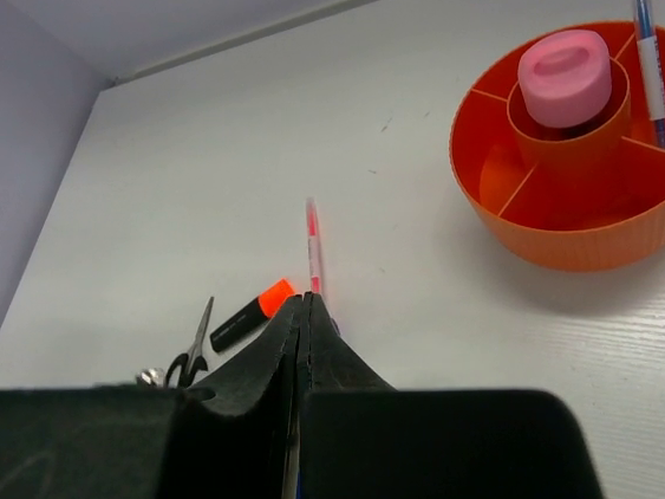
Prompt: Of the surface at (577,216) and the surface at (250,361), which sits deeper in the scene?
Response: the surface at (577,216)

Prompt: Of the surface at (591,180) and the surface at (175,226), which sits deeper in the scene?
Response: the surface at (175,226)

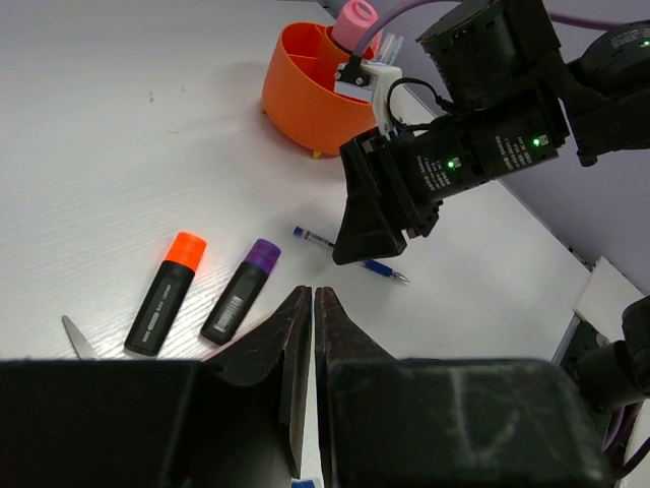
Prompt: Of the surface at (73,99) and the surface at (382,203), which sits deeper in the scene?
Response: the surface at (73,99)

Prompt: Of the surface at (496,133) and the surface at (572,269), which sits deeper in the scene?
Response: the surface at (572,269)

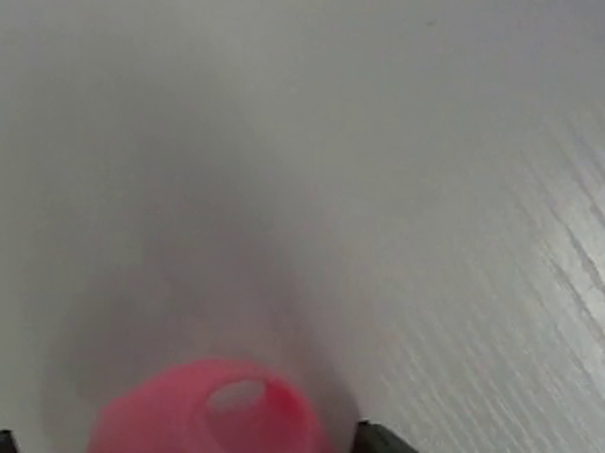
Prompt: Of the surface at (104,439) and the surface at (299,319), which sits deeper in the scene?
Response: the surface at (299,319)

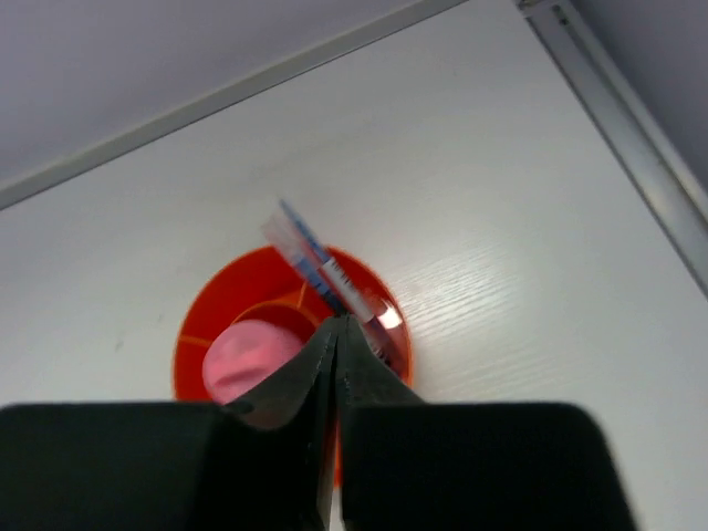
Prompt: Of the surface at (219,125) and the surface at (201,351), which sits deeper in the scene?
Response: the surface at (219,125)

